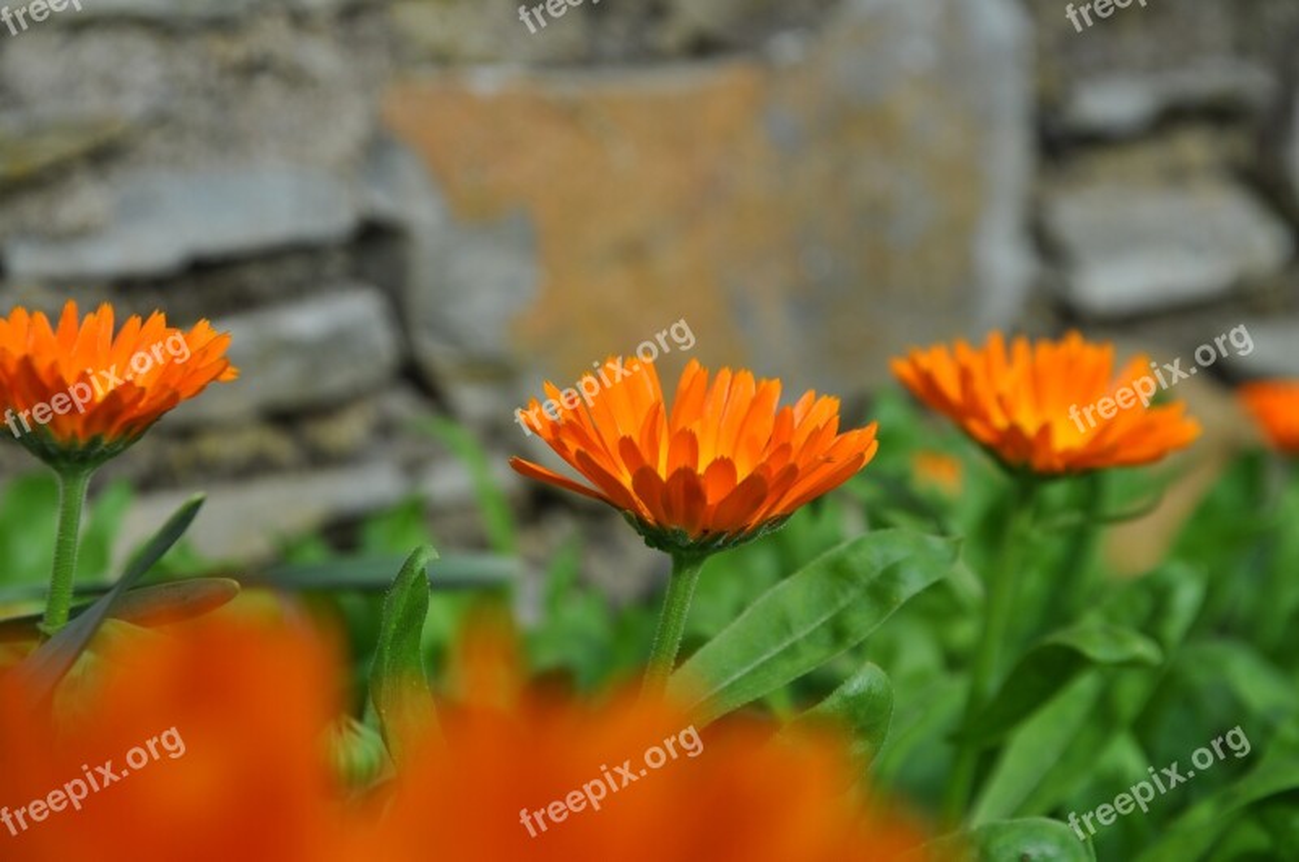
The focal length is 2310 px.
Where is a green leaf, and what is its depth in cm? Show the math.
Position in the image: (811, 617)
Opposite edges: (681, 698), (950, 539)
Span in pixels = sqrt((950 - 681)^2 + (698 - 539)^2) = 312 px
True span: about 5.4 cm
Depth = focal length * true span / span in pixels = 2310 * 5.4 / 312 = 40.0 cm
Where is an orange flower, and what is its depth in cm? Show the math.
Position in the image: (699, 453)
Opposite edges: (513, 460), (867, 460)
Span in pixels = 867 - 513 = 354 px
True span: about 5.5 cm
Depth = focal length * true span / span in pixels = 2310 * 5.5 / 354 = 35.9 cm
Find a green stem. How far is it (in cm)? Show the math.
Position in the image: (989, 642)
Opposite edges: (950, 823), (1025, 476)
Span in pixels = sqrt((1025 - 950)^2 + (823 - 476)^2) = 355 px
True span: about 7.3 cm
Depth = focal length * true span / span in pixels = 2310 * 7.3 / 355 = 47.5 cm
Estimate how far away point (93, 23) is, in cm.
68.9
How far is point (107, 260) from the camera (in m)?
0.702
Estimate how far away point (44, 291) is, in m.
0.694
